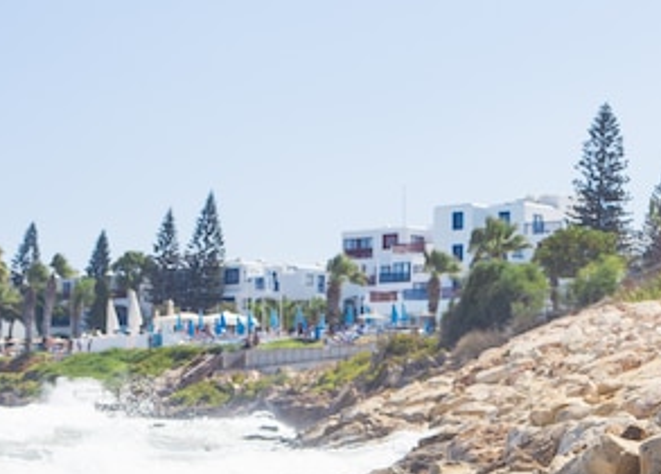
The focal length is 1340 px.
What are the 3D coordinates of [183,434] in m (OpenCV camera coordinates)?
(-4.98, 6.72, 45.70)

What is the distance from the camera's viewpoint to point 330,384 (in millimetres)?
56404

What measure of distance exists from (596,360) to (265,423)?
28.9 metres

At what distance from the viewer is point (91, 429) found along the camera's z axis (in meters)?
53.3

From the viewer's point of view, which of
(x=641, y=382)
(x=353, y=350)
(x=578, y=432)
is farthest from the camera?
(x=353, y=350)

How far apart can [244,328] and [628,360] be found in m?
57.3

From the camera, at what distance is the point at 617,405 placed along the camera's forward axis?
14.9 meters

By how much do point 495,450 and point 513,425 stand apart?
143cm

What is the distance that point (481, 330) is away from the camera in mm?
45081

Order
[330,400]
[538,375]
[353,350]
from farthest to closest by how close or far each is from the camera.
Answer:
[353,350] > [330,400] > [538,375]

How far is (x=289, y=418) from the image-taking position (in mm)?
53309

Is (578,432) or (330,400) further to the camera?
(330,400)

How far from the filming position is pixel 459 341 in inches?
1788

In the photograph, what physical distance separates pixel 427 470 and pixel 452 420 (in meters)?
6.48

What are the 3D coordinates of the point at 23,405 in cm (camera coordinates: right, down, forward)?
(-1677, 924, 7421)

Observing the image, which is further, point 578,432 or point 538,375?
point 538,375

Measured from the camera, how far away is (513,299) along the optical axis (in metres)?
45.8

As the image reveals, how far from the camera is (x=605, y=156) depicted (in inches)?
2787

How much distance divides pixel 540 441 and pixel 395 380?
30488 mm

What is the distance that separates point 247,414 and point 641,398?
45.2 metres

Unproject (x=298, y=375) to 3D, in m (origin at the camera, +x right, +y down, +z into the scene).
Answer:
(-1.46, 6.43, 62.06)

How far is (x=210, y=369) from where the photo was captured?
2762 inches

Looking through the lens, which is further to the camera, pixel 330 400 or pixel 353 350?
pixel 353 350
